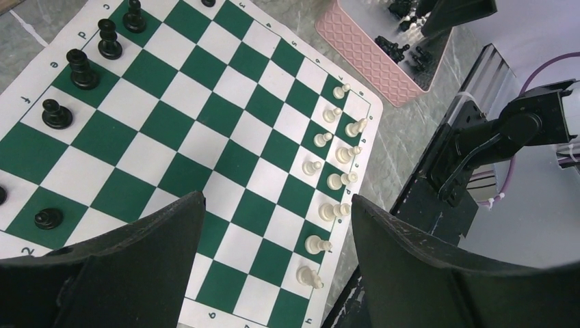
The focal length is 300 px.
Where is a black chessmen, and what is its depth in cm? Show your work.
Pixel: (109, 46)
Opposite edges: (101, 19), (113, 60)
Apparent size = √((113 − 101)² + (60 − 19)²) = 43 px
Physical size ≈ 3.7 cm
Distance from the camera = focal length × physical size / apparent size = 300 × 3.7 / 43 = 25.8 cm
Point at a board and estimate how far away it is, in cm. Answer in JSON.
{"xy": [198, 117], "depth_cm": 29.0}
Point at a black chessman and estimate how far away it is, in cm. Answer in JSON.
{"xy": [57, 115], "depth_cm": 22.4}
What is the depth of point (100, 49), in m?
0.256
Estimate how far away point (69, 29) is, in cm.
25.4
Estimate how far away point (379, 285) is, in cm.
10.2
